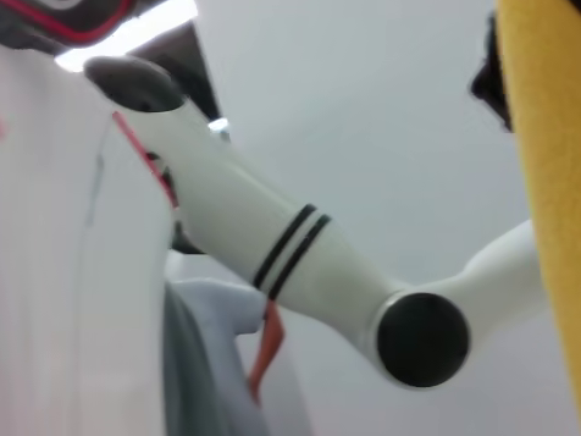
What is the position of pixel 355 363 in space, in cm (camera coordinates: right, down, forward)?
(7.5, 16.7, 84.1)

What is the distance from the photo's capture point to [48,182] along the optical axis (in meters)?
0.323

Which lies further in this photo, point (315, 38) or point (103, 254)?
point (315, 38)

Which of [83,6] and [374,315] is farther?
[374,315]

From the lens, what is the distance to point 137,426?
33.0 centimetres

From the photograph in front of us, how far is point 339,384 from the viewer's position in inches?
33.35

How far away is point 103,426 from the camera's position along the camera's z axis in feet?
1.007

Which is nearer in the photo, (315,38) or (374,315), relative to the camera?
(374,315)

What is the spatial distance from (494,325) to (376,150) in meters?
0.373

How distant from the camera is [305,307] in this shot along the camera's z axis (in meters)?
0.496

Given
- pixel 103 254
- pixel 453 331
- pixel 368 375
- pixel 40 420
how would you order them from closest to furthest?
pixel 40 420 < pixel 103 254 < pixel 453 331 < pixel 368 375

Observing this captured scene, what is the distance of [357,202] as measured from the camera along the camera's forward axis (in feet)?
2.780

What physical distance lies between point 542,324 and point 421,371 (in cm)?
33.8

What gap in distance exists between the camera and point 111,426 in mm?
312

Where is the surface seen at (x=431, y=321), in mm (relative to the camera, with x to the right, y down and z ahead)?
(92, 68, 480)

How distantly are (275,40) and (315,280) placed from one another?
0.496 m

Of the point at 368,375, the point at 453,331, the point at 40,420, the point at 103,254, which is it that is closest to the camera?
the point at 40,420

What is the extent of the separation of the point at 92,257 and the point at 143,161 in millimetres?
95

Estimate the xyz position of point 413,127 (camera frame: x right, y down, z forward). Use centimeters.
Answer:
(13.8, -10.2, 82.9)

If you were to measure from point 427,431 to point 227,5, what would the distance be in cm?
57.0

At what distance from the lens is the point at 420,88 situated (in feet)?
2.724

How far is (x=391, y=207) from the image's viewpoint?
2.728 ft

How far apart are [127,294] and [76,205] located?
5.0 cm
